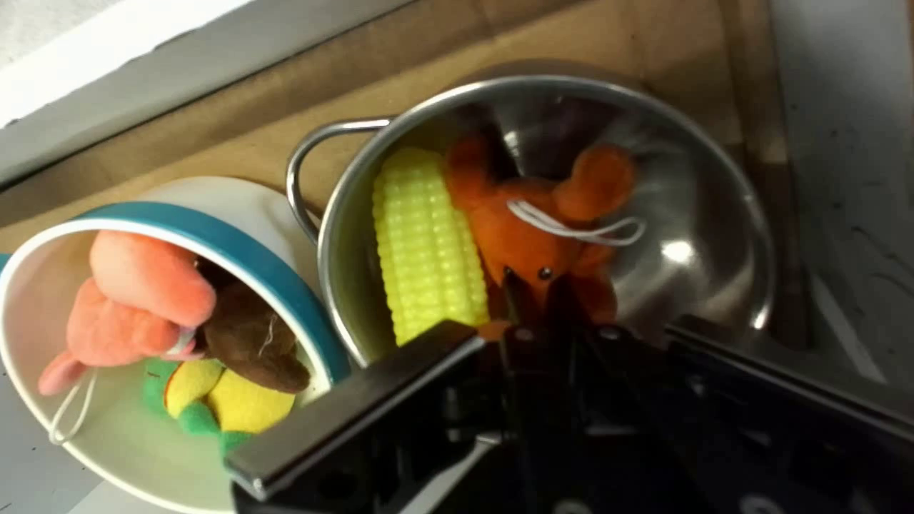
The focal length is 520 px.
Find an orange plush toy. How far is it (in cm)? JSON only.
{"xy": [531, 215], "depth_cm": 15.3}
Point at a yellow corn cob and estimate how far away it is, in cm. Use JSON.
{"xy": [426, 247], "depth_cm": 16.0}
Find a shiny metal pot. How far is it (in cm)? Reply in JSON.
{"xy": [696, 270], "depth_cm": 16.5}
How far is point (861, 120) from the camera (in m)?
0.102
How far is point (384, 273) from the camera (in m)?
0.165
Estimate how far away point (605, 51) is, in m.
0.156
